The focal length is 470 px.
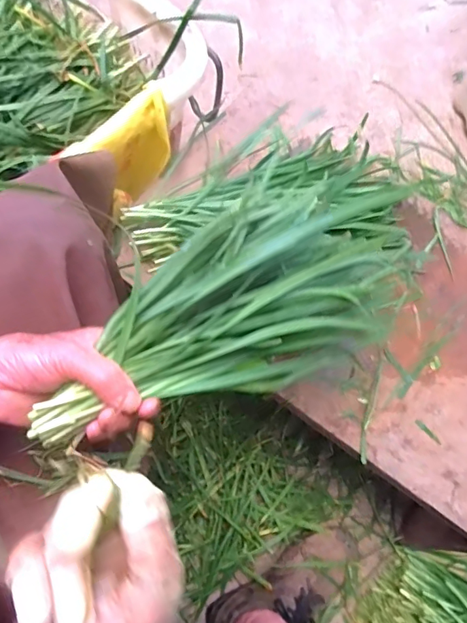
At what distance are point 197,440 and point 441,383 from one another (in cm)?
37.4

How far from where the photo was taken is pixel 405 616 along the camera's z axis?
24.76 inches

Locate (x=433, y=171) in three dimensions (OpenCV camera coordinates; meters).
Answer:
(0.445, -0.301, 1.092)

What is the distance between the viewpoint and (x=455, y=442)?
1.807ft

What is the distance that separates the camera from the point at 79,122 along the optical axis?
0.677m

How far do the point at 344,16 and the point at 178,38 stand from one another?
74.0 cm

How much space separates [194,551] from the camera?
0.701 m

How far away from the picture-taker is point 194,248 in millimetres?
397

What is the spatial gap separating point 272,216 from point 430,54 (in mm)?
979

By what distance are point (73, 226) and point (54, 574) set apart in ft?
1.062

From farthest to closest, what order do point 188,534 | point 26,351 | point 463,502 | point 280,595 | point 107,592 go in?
point 188,534 → point 280,595 → point 463,502 → point 26,351 → point 107,592

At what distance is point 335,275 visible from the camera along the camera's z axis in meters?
0.437

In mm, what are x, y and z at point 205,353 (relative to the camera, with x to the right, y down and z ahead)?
(-21, 35, 361)

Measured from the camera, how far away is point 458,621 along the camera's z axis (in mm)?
612

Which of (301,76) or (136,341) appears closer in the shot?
(136,341)

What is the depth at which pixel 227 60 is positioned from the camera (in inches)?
42.85

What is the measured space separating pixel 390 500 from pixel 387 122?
81.4 centimetres

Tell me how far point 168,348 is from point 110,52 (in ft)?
1.681

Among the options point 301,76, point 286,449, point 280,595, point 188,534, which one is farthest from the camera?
point 301,76

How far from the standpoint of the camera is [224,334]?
36.9cm

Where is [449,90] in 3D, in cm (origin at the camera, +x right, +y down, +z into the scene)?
(48.5, -48.4, 112.8)

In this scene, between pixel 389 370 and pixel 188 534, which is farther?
pixel 188 534

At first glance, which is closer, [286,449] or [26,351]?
[26,351]
